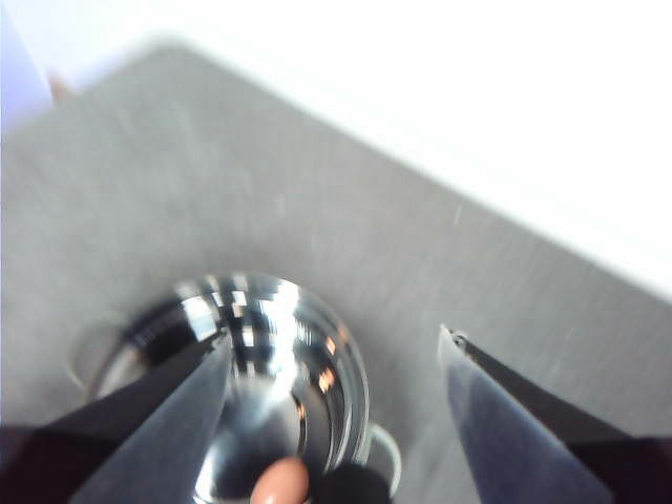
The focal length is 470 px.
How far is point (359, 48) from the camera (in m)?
0.660
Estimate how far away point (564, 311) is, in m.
0.605
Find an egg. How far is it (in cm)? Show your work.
Pixel: (281, 482)
Endpoints: (257, 480), (308, 480)
Apparent size = 308 − 257 = 51 px
Real size ≈ 4.6 cm
Depth = focal length × real size ÷ apparent size = 470 × 4.6 ÷ 51 = 42.4 cm
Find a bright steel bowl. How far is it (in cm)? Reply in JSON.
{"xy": [253, 348], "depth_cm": 45.3}
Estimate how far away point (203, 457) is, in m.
0.106
